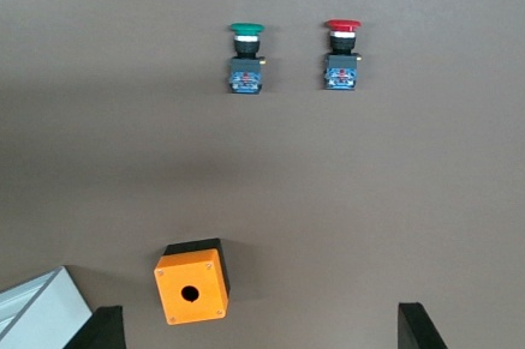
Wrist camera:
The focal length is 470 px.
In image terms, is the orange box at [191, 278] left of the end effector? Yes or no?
Yes
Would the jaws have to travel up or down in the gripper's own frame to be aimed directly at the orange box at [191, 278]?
Down
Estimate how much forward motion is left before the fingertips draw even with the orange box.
~38.0 cm
